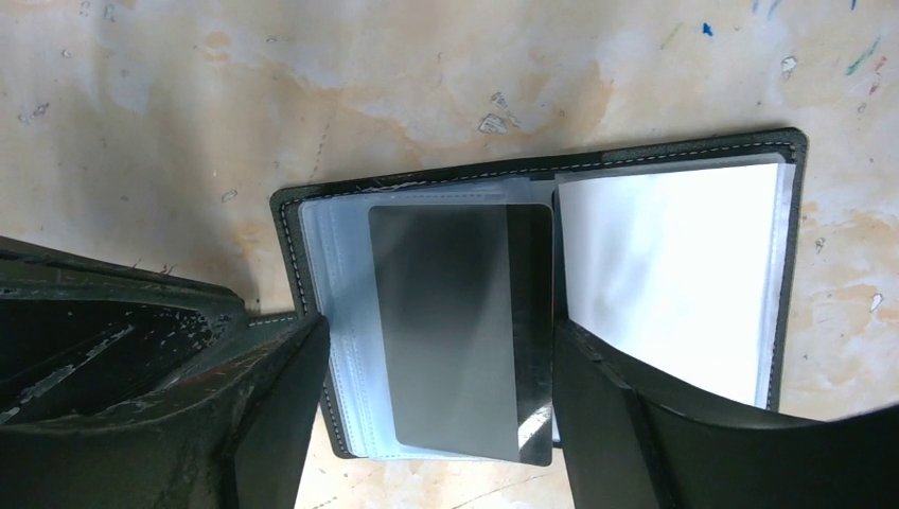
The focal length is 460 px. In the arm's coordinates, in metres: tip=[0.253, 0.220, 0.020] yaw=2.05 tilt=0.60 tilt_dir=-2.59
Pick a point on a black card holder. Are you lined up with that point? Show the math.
Black card holder: pixel (781, 143)
Spot straight below the gripper: (437, 320)
Offset right in the image ≈ 0.102 m
Offset up in the image ≈ 0.057 m
Image right, in the arm's axes = (cos(yaw), sin(yaw)) = (cos(2.05), sin(2.05)) = (-0.461, 0.887)
Image up, in the arm's axes = (-sin(yaw), cos(yaw)) = (-0.887, -0.461)
Move = offset right × image right + offset up × image up = 0.102 × (-0.461, 0.887) + 0.057 × (-0.887, -0.461) = (-0.098, 0.064) m
Target = tip + move = (0.253, 0.220) + (-0.098, 0.064) = (0.155, 0.284) m
Length of the move = √((-0.098)² + 0.064²) = 0.117 m
Lined up (within 0.02 m)? 0.117 ≥ 0.02, so no
